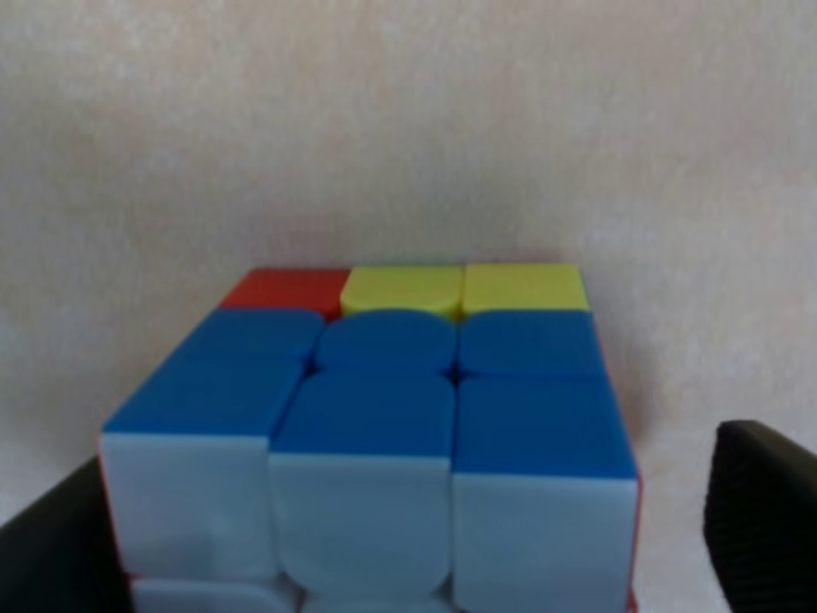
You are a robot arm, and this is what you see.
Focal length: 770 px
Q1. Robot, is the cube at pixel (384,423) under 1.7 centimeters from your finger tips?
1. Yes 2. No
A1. 2

